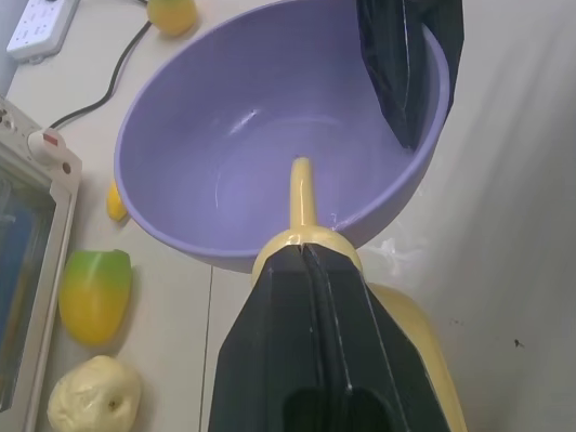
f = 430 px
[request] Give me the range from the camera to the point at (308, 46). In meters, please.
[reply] 0.212
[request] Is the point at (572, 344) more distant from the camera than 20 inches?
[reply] No
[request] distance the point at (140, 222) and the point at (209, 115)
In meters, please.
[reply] 0.087
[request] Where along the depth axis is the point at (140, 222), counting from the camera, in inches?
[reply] 6.2
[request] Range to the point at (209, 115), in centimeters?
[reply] 22.3
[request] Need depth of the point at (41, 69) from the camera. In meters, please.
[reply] 0.656
